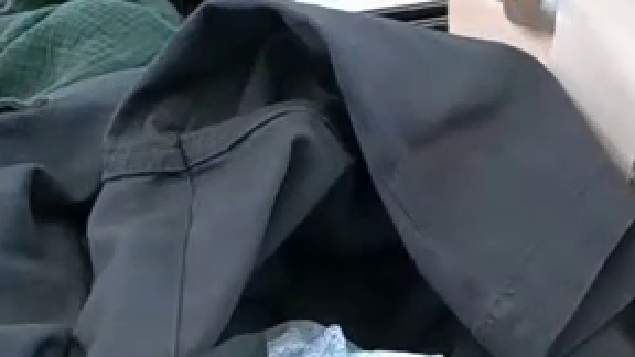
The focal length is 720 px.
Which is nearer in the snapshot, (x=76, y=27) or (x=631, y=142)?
(x=631, y=142)

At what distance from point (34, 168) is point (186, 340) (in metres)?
0.09

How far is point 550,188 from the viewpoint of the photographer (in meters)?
0.28

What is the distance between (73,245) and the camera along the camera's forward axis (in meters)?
0.25

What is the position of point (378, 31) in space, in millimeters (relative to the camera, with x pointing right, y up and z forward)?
(24, 54, 277)

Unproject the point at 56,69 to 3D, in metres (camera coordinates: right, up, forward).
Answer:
(-0.113, 0.047, 0.341)

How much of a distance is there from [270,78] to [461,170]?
0.252ft

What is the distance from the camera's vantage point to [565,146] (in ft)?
0.94

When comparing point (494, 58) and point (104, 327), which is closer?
point (104, 327)

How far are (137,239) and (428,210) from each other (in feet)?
0.32

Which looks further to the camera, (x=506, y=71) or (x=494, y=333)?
(x=506, y=71)

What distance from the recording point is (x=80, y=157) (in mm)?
271

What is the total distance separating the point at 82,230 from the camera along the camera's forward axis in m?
0.26

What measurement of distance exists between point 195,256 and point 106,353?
3.9 centimetres

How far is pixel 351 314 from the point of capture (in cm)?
27.3

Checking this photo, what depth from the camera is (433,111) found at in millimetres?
270

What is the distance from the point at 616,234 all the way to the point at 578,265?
2.1 cm

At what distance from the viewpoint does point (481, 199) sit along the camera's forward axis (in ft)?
0.87

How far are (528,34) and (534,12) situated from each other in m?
0.02

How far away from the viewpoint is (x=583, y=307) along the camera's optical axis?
26.5 centimetres

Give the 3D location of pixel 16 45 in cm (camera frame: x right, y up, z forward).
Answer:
(-13.4, 5.9, 35.4)

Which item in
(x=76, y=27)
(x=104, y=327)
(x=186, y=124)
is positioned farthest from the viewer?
(x=76, y=27)

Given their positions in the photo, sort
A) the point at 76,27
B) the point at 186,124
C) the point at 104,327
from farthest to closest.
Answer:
1. the point at 76,27
2. the point at 186,124
3. the point at 104,327
